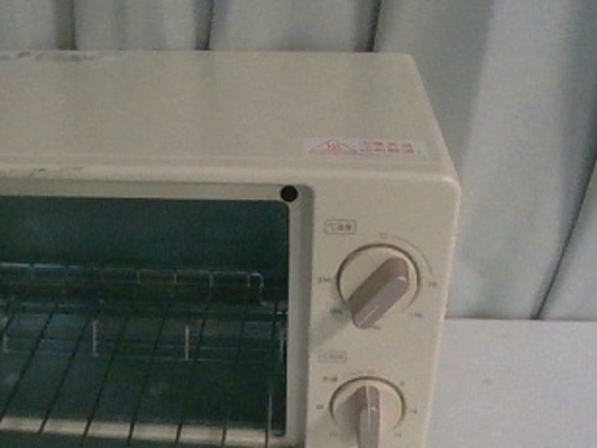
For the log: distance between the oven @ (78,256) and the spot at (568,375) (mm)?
361 mm
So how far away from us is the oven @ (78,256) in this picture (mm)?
551 mm
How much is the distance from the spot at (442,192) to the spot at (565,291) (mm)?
311 mm
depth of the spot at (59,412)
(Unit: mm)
442 mm
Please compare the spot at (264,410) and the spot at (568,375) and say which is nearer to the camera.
the spot at (264,410)
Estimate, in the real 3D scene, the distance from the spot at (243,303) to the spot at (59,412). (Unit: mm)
149 mm
